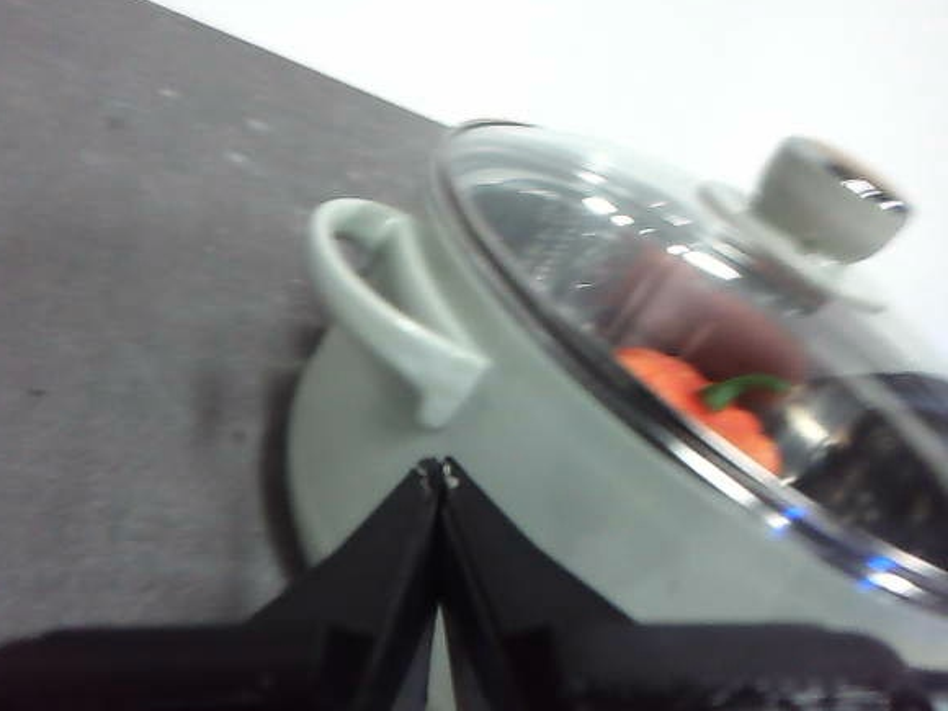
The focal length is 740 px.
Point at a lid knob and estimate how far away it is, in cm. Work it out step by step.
Location: (819, 196)
Endpoints: (770, 162), (883, 244)
Size in pixels = √((883 − 770)² + (244 − 162)²) = 140 px
Actual size ≈ 4.2 cm
Distance = focal length × actual size ÷ size in pixels = 740 × 4.2 ÷ 140 = 22.2 cm
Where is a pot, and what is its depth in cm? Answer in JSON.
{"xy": [517, 327], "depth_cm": 18.1}
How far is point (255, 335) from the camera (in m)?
0.353
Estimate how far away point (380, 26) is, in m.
0.736
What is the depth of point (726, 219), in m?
0.239
